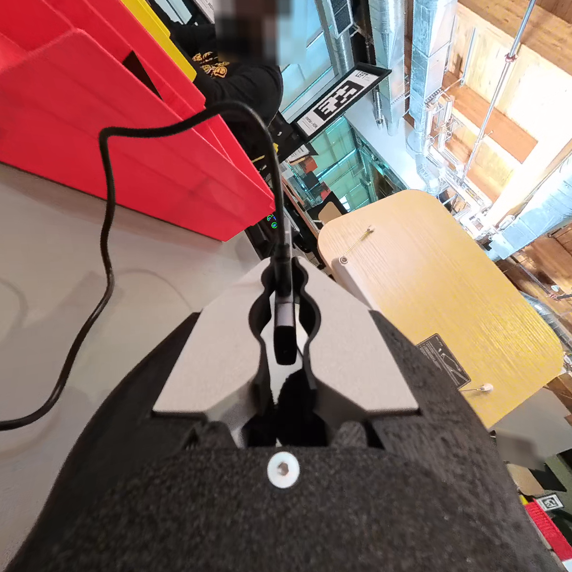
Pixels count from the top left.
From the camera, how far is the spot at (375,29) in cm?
355.5 cm
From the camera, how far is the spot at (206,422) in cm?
6.2 cm
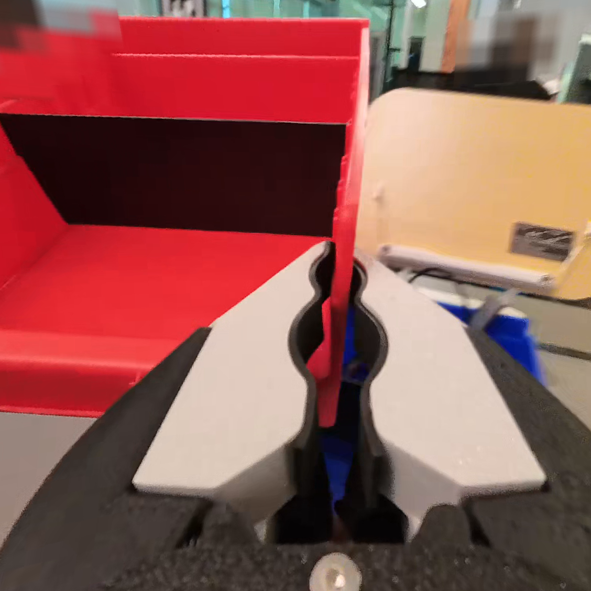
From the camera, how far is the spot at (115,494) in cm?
6.7 cm
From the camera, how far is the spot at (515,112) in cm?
49.9 cm
